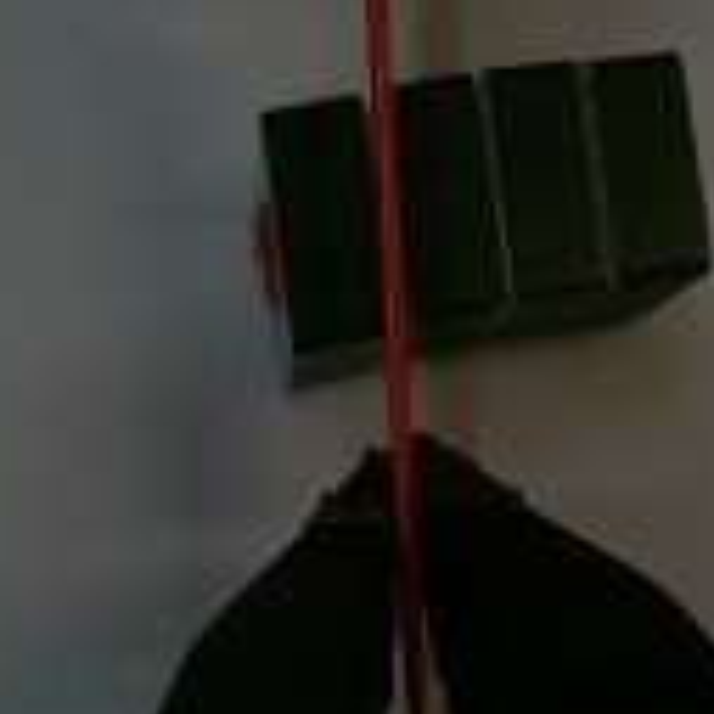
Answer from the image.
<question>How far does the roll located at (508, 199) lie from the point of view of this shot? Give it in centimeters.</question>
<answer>Roughly 15.2 centimeters</answer>
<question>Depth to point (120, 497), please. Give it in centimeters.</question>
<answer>Roughly 17.4 centimeters</answer>
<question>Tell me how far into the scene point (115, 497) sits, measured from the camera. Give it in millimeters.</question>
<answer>Roughly 174 millimeters</answer>
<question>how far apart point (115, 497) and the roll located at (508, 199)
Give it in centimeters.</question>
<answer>Roughly 8.9 centimeters</answer>
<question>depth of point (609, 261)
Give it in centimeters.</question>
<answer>Roughly 15.2 centimeters</answer>
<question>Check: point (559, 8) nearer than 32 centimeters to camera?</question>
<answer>Yes</answer>
